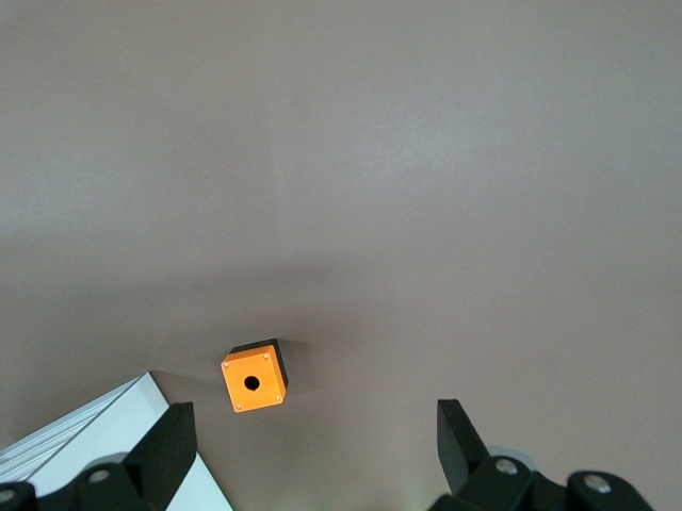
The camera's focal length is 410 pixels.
Lining my fingers up with the orange box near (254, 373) takes a sideways move of 0.111 m to the left.
The approach-axis offset between the TCP and the orange box is 0.403 m.
